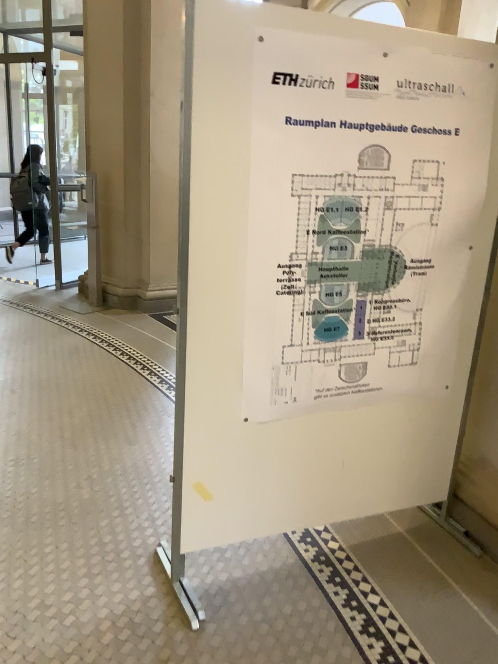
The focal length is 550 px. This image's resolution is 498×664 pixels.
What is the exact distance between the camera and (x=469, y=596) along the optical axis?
2064 millimetres

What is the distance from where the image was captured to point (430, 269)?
2.04m

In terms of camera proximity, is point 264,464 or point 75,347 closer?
point 264,464

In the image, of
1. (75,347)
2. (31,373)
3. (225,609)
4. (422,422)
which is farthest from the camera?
(75,347)

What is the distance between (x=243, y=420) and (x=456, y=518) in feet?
3.86

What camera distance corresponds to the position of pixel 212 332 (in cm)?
180

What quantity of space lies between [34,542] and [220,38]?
196 centimetres

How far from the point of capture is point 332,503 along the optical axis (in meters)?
2.21

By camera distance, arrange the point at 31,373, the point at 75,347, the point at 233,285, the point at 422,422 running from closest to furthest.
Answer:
the point at 233,285
the point at 422,422
the point at 31,373
the point at 75,347

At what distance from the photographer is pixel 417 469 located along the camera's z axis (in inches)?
91.5

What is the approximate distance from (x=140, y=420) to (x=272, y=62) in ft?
7.49

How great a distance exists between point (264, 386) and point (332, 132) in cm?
87

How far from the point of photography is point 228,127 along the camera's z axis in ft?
5.34

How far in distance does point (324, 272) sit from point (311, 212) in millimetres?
211

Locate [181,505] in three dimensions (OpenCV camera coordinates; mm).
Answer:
(-242, 621, 1948)

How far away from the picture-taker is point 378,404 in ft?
7.01

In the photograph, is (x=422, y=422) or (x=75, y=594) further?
(x=422, y=422)

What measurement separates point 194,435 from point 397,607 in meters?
0.97

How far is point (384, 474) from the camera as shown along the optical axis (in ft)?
7.43

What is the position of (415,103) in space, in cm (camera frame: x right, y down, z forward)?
(54, -75, 182)

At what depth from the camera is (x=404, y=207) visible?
1912 millimetres

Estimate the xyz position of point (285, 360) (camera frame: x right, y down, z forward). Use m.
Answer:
(0.12, 0.11, 1.92)

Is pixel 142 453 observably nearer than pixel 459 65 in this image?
No
